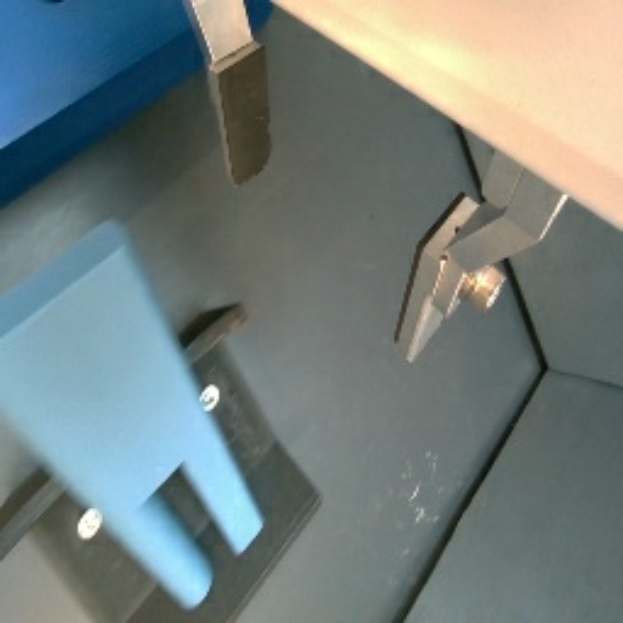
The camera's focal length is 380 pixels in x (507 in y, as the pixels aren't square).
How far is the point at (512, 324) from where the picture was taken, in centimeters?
It's about 36.2 cm away.

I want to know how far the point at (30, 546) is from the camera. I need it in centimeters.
It's about 18.9 cm away.

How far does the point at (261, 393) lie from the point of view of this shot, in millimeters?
Looks like 246 mm.

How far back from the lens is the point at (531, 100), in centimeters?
The camera is 6.7 cm from the point at (531, 100).

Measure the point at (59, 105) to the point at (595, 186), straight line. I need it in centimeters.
About 18.6 cm apart.

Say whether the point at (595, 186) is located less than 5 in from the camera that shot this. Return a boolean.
true

